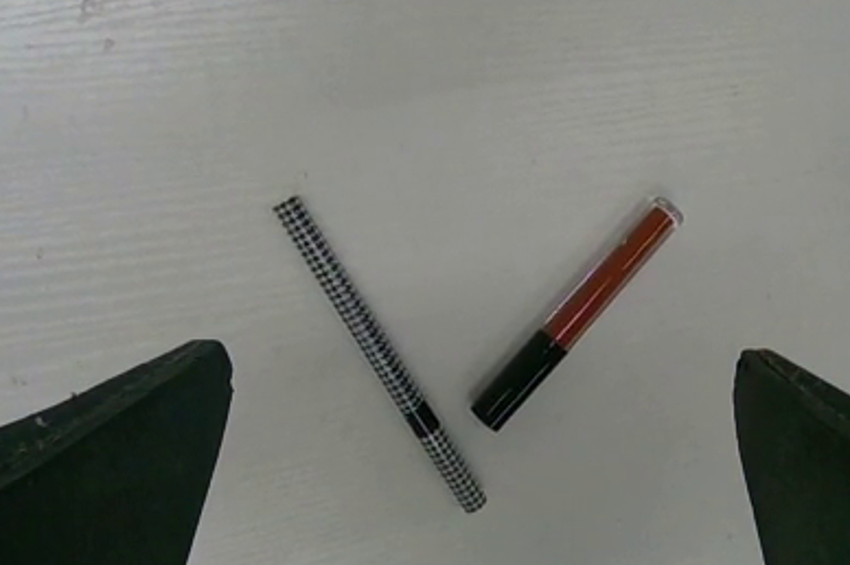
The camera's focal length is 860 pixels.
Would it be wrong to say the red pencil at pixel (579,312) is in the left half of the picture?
yes
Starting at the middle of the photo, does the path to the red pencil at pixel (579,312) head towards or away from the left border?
away from
